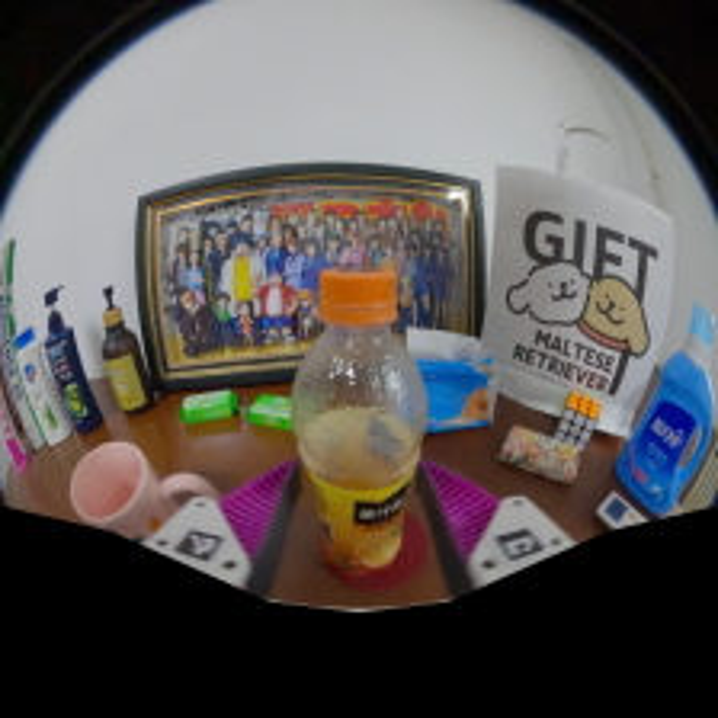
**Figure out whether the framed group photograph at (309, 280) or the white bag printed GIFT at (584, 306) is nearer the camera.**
The white bag printed GIFT

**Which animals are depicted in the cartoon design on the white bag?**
The white bag depicts two cartoon dogs.

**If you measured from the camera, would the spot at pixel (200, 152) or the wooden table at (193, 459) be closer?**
The wooden table at (193, 459)

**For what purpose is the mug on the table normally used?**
A mug is normally used for holding and drinking beverages.

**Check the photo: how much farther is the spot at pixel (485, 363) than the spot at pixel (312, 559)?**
13.8cm

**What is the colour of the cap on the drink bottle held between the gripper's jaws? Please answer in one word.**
Orange

